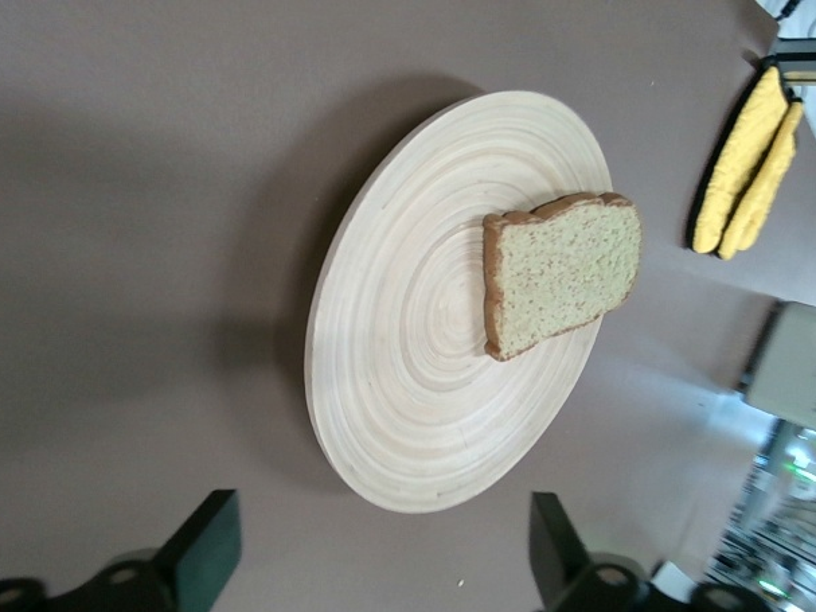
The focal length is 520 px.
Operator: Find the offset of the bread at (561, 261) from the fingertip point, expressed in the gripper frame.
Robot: Right 0.121 m, up 0.093 m and forward 0.245 m.
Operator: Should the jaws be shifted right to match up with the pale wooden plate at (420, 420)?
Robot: Yes.
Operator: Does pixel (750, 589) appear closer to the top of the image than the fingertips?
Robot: No.
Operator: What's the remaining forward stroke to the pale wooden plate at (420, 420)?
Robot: 0.222 m.
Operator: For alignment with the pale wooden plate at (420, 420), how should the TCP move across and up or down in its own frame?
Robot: Right 0.012 m and down 0.025 m.
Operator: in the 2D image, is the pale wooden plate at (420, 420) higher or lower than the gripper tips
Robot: Higher.
